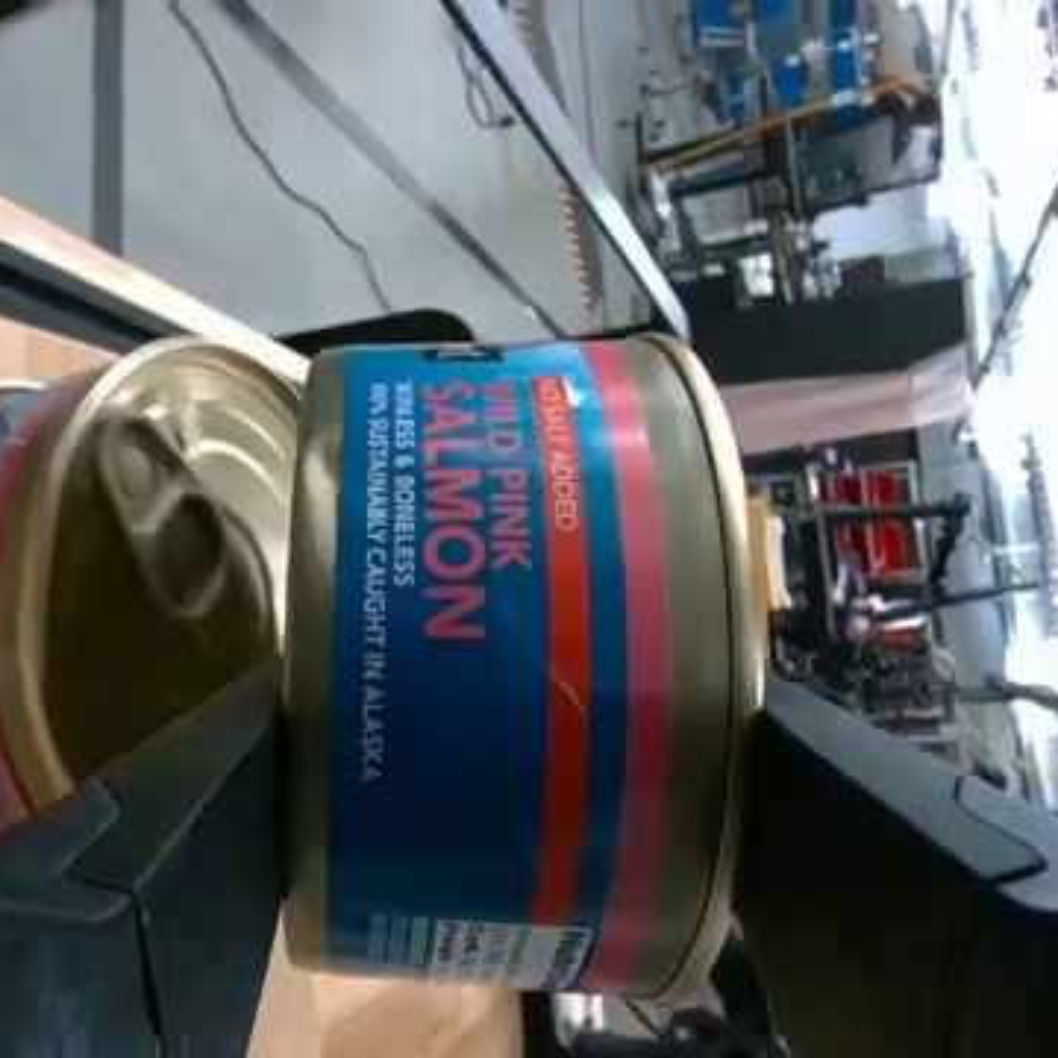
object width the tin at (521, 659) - 4.5 centimeters
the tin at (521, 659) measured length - 6.8 centimeters
